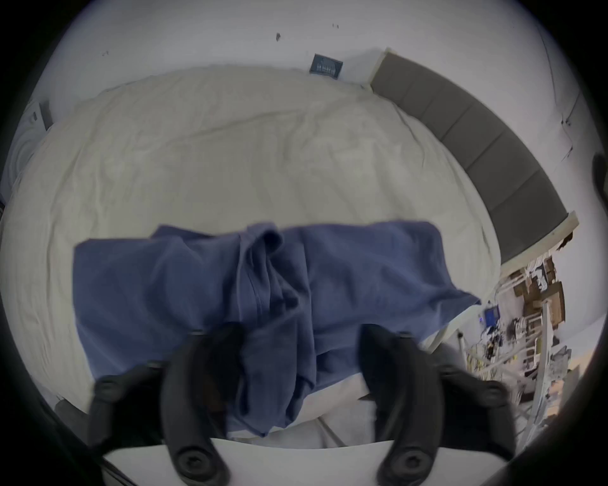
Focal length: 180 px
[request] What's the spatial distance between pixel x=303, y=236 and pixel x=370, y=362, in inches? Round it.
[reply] roughly 5 in
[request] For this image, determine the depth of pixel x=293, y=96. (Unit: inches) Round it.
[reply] The depth is 14 in.
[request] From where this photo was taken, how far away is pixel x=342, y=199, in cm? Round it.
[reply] I'd estimate 23 cm.
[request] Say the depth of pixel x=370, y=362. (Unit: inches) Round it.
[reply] The depth is 3 in.
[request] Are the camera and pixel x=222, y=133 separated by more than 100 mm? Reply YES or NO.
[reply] YES
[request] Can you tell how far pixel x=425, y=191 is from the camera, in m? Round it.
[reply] Maybe 0.32 m.
